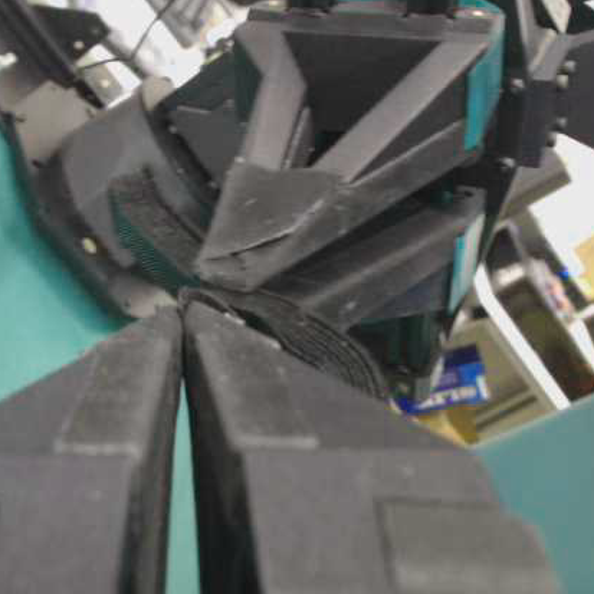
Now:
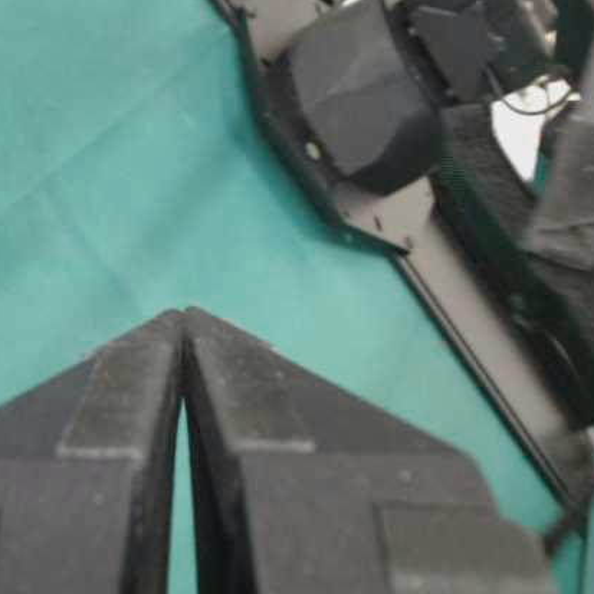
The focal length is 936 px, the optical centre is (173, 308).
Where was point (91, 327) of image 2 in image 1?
out of view
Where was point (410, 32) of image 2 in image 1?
[171, 130]
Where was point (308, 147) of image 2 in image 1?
[84, 242]
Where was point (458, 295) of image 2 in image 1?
hidden
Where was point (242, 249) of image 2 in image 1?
[21, 345]
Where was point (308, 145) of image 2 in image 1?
[84, 241]
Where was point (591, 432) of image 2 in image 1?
hidden
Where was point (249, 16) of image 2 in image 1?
[18, 120]
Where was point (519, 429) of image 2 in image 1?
hidden
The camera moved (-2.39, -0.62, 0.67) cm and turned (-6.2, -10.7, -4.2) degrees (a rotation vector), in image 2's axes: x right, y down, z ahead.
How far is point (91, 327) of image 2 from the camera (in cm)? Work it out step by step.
In image 1: out of view, so can't triangulate
Depth ~ 40.1 cm
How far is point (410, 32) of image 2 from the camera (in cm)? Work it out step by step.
In image 1: (171, 130)
Lens distortion: small
Without the rotation = (171, 130) rotated by (6.2, 10.7, 4.2) degrees = (368, 25)
Parallax in x = 368 - 410 = -42 px
Pixels from centre = 368 - 173 = 195 px
Depth = (focal length * move right - pixels from centre * move ahead) / parallax = (936 * (-2.39) - 195 * 0.67) / (-42) = (-2237.04 - 130.65) / (-42) = -2367.69 / (-42) = 56.4 cm
